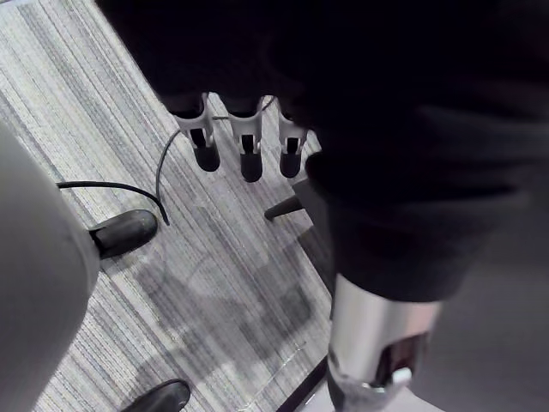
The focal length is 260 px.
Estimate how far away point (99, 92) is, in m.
0.526
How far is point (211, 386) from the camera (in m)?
0.586
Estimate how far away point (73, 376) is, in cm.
48.0
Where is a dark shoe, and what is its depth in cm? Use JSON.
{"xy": [123, 233], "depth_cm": 50.3}
